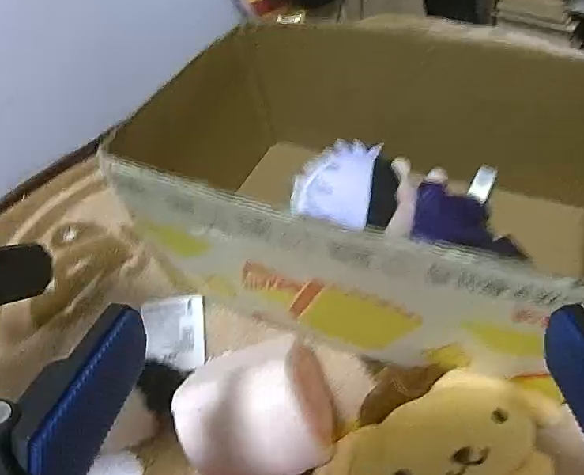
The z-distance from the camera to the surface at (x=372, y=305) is 20.3 cm.
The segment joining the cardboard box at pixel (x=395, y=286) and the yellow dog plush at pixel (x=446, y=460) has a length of 7.4 cm.
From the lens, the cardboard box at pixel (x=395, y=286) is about 18.1 cm away.
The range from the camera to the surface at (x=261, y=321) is 28.0 cm.
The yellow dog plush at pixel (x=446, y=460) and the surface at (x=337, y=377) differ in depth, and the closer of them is the yellow dog plush at pixel (x=446, y=460).
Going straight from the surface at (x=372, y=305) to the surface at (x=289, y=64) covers 17.9 cm.
